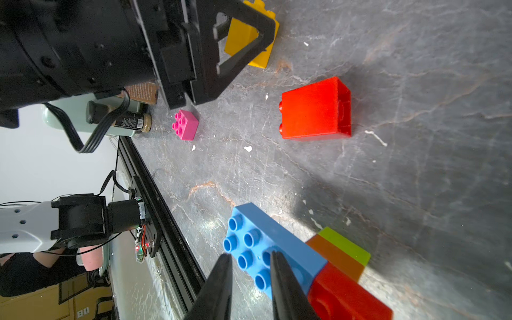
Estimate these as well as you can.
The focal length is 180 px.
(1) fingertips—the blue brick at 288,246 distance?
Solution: 22 mm
